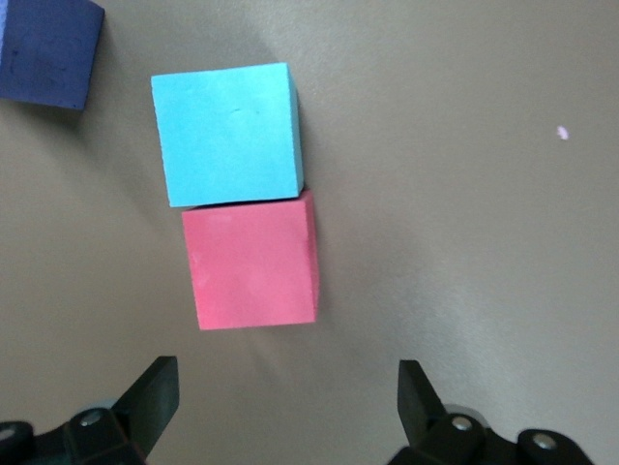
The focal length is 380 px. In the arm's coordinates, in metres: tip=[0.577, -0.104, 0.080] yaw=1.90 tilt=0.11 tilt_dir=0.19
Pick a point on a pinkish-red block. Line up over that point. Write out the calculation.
Pinkish-red block: at (253, 262)
Spot straight below the gripper: (298, 305)
Gap right in the picture ~ -0.017 m
Gap up in the picture ~ 0.046 m
Picture right, in the arm's axes = (cos(yaw), sin(yaw)) = (cos(1.90), sin(1.90)) = (-0.323, 0.946)
Picture up, in the arm's axes = (-sin(yaw), cos(yaw)) = (-0.946, -0.323)
Move = gap right * picture right + gap up * picture up = -0.017 * (-0.323, 0.946) + 0.046 * (-0.946, -0.323) = (-0.038, -0.031) m
New position = tip + move = (0.577, -0.104) + (-0.038, -0.031) = (0.539, -0.135) m
Distance to move = sqrt((-0.038)**2 + (-0.031)**2) = 0.049 m
Lined up before the move (within 0.02 m)? 0.049 >= 0.02, so no
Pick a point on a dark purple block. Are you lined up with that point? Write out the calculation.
Dark purple block: at (48, 50)
Spot straight below the gripper: (298, 305)
Gap right in the picture ~ -0.118 m
Gap up in the picture ~ 0.150 m
Picture right, in the arm's axes = (cos(yaw), sin(yaw)) = (cos(1.90), sin(1.90)) = (-0.323, 0.946)
Picture up, in the arm's axes = (-sin(yaw), cos(yaw)) = (-0.946, -0.323)
Move = gap right * picture right + gap up * picture up = -0.118 * (-0.323, 0.946) + 0.150 * (-0.946, -0.323) = (-0.104, -0.160) m
New position = tip + move = (0.577, -0.104) + (-0.104, -0.160) = (0.473, -0.264) m
Distance to move = sqrt((-0.104)**2 + (-0.160)**2) = 0.191 m
Lined up (within 0.02 m)? 0.191 >= 0.02, so no
